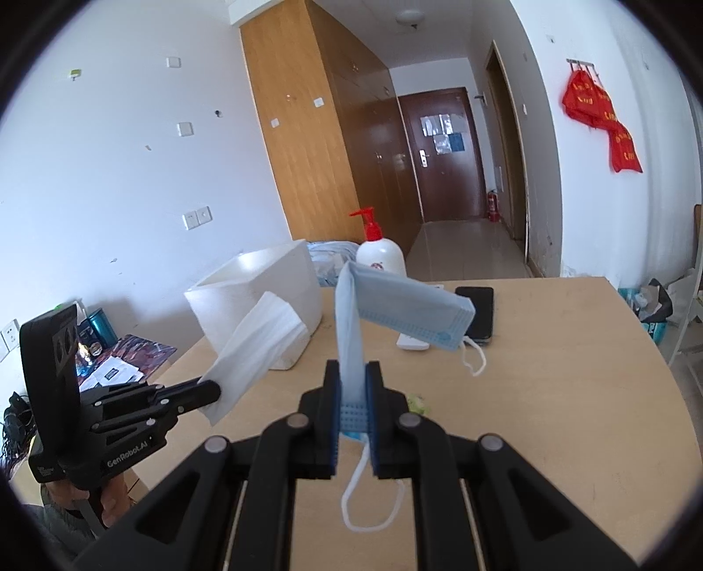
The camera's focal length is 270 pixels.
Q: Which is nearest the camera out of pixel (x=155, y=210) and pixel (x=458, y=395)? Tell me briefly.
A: Going with pixel (x=458, y=395).
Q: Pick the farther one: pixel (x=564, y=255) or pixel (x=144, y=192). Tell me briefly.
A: Pixel (x=564, y=255) is deeper.
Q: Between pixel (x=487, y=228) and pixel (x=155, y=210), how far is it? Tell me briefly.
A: They're about 3547 millimeters apart.
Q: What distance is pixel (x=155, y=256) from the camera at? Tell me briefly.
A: Estimated at 998 millimeters.
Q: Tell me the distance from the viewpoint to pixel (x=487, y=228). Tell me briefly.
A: Roughly 3176 millimeters from the viewpoint.
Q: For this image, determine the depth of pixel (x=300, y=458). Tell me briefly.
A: It's 66 millimeters away.
